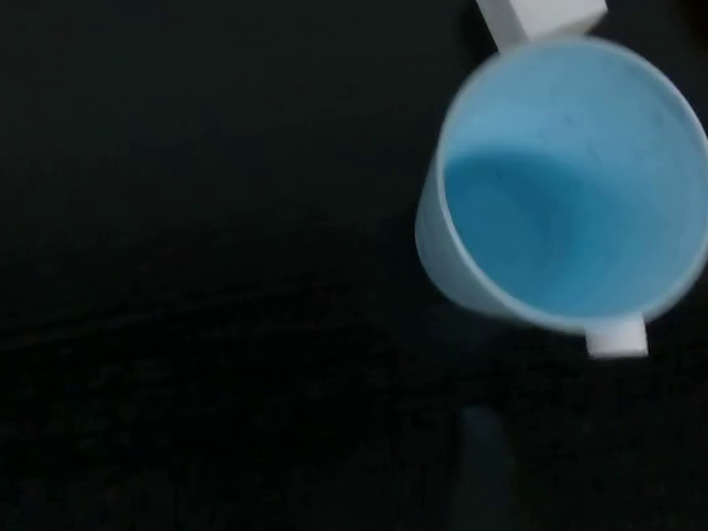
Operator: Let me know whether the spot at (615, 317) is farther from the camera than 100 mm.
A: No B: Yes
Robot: B: Yes
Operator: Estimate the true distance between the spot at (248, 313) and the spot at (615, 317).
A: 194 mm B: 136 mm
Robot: B: 136 mm
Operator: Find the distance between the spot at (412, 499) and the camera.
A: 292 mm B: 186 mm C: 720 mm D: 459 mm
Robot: A: 292 mm
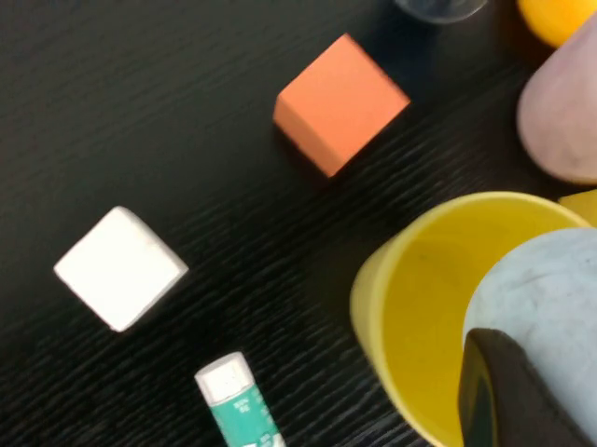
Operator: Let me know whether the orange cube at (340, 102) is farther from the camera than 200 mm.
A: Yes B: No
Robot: A: Yes
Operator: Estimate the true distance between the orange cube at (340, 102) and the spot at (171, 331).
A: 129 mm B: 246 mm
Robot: A: 129 mm
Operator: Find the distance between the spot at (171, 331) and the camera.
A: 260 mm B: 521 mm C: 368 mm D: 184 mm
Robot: A: 260 mm
